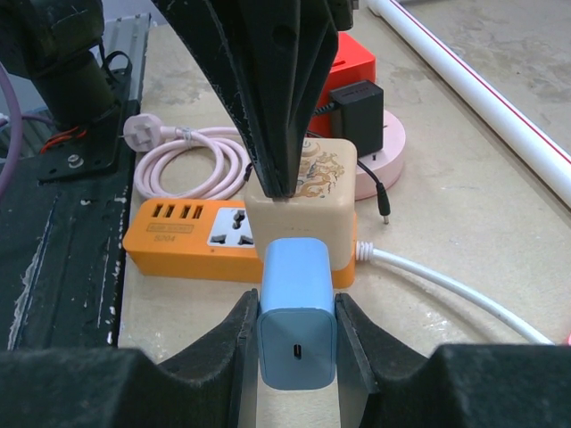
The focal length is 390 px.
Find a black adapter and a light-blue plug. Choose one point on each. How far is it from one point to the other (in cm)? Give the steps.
Black adapter: at (359, 102), depth ≈ 26.8 cm
Light-blue plug: at (296, 312), depth ≈ 12.6 cm
Difference in the image plane ≈ 11.8 cm
Depth difference = 26.8 - 12.6 = 14.2 cm
Straight-line distance = sqrt(difference in the image plane^2 + depth difference^2) = sqrt(11.8^2 + 14.2^2) = 18.5 cm
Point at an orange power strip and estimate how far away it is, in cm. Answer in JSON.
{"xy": [188, 234], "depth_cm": 26.3}
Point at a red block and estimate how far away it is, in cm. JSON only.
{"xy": [352, 62], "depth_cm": 28.5}
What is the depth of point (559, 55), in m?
0.441
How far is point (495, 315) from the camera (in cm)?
21.9
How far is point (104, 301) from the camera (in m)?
0.265
